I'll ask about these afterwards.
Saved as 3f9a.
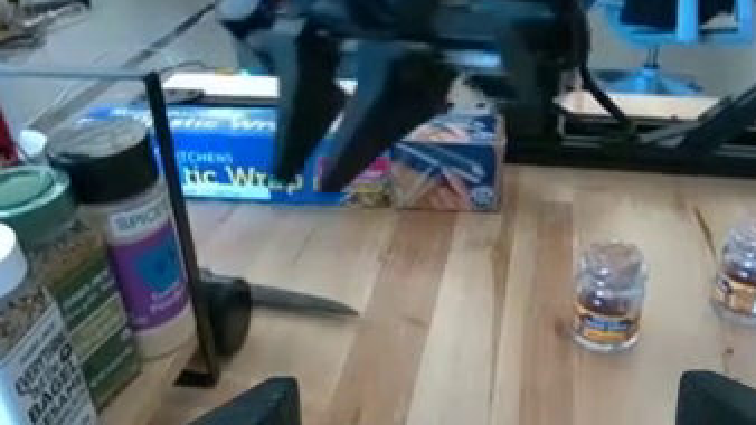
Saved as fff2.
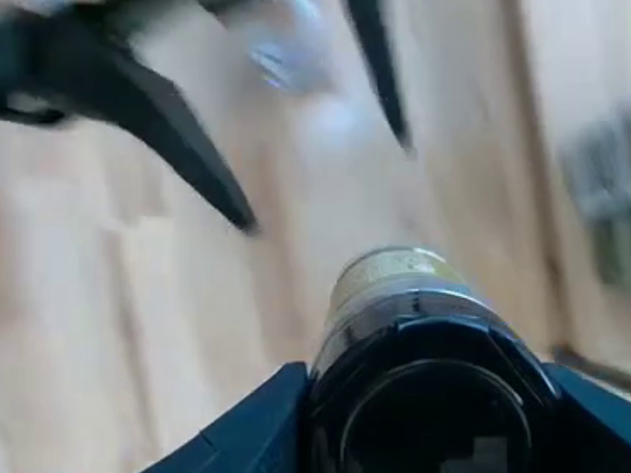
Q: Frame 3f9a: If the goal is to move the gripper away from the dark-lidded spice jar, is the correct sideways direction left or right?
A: Right
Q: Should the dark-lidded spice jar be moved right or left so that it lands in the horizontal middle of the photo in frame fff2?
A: Left
